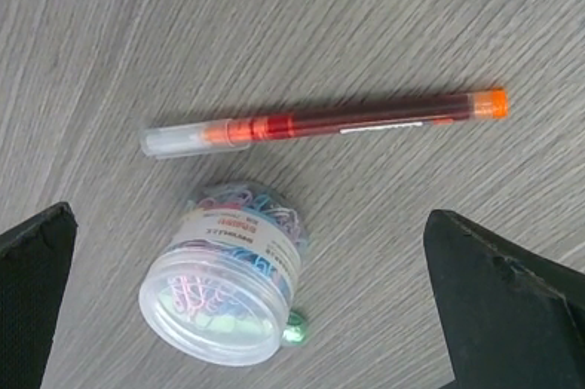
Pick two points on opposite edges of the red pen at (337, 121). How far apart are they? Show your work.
Real span ~ 14.2 cm
Endpoints: (141, 145), (507, 101)
Span in pixels = sqrt((507 - 141)**2 + (145 - 101)**2) = 369 px
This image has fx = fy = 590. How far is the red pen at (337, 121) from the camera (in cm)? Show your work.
Depth = focal length * real span / span in pixels = 590 * 14.2 / 369 = 22.7 cm
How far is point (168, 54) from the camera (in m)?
0.224
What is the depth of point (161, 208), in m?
0.278
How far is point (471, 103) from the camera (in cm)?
20.0
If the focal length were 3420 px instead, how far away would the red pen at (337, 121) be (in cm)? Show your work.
Depth = focal length * real span / span in pixels = 3420 * 14.2 / 369 = 131.6 cm
